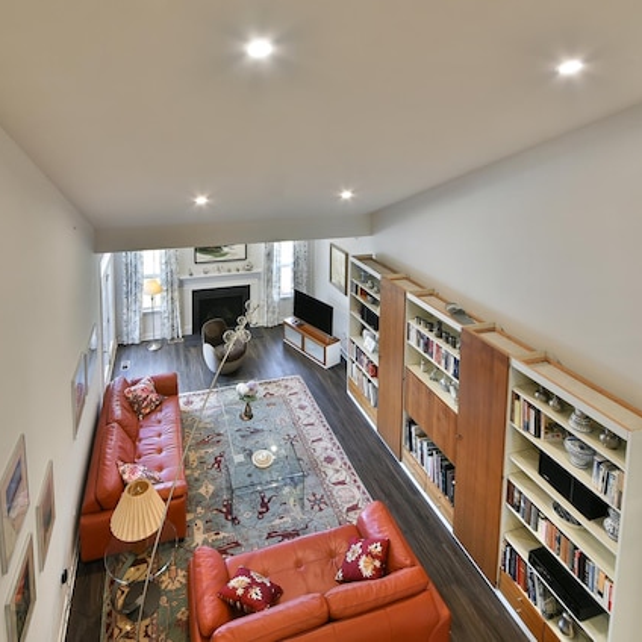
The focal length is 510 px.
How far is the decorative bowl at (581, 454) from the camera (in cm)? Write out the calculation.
Edges: (563, 441), (592, 464)
True size ≈ 23.2 cm
Size in pixels = √((592 - 563)² + (464 - 441)²) = 37 px
Distance = focal length · true size / size in pixels = 510 · 23.2 / 37 = 319.8 cm
